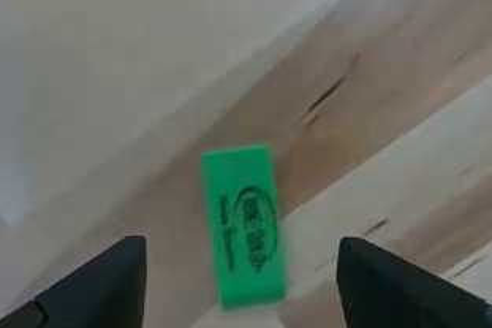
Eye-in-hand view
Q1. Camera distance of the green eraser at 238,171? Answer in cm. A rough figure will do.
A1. 14 cm.

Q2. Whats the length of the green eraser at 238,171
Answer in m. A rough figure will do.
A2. 0.05 m.

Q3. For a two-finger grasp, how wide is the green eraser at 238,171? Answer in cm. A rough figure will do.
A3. 2 cm.

